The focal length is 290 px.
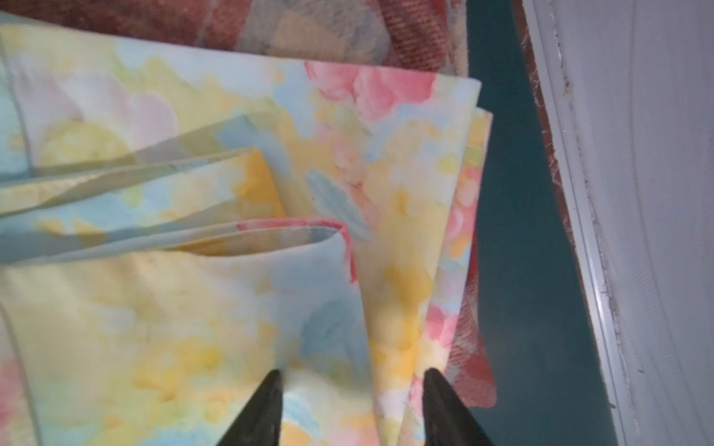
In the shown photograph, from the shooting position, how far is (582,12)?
15.7 cm

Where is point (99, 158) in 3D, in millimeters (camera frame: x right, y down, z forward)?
(-73, -17, 78)

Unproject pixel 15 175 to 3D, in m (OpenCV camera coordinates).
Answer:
(-0.095, -0.012, 0.075)

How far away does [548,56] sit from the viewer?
0.526 ft

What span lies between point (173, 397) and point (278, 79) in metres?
0.10

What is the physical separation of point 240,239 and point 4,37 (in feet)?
0.25

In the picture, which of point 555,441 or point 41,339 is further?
point 555,441

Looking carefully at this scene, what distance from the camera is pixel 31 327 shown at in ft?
0.26

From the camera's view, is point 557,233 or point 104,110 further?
point 557,233

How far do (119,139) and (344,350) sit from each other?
0.292 feet

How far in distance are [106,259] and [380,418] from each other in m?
0.10

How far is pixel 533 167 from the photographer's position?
169mm

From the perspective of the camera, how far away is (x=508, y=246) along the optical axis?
17.2 centimetres

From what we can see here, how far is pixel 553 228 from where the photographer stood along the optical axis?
0.582 feet

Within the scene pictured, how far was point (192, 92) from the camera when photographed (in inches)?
3.28

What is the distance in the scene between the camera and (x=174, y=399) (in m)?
0.09

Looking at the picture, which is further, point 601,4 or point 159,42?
point 601,4

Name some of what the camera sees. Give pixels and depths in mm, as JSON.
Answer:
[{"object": "red-brown plaid skirt", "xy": [283, 11], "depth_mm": 94}, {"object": "floral skirt", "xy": [193, 307], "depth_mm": 84}]
